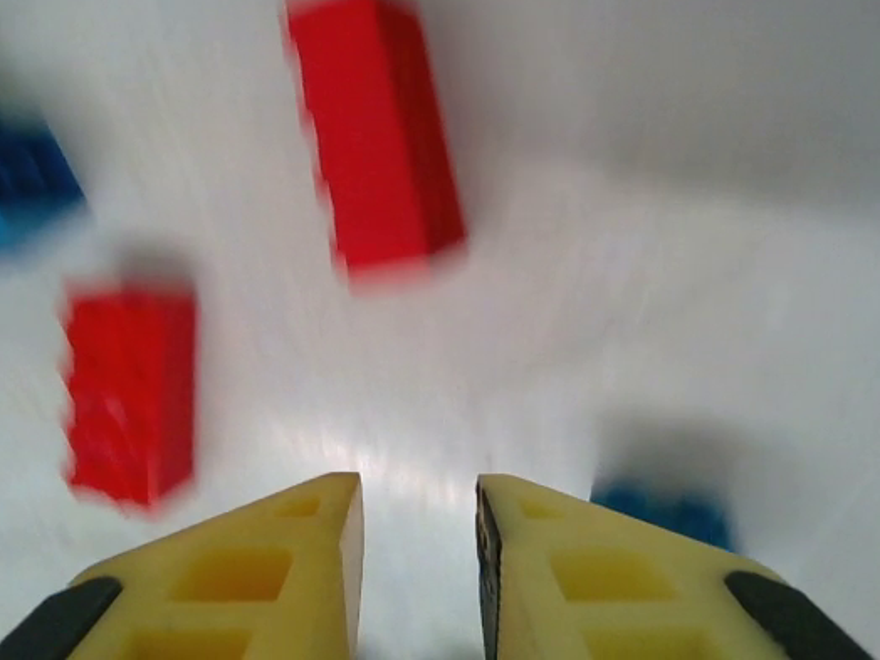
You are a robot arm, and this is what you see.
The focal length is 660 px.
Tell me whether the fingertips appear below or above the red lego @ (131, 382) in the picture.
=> In the picture, the fingertips are below the red lego @ (131, 382).
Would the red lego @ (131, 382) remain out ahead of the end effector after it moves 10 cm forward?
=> no
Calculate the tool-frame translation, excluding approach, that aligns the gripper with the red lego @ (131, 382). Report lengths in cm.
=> Move 7.9 cm to the left and 3.9 cm down.
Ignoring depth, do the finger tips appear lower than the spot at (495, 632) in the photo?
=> No.
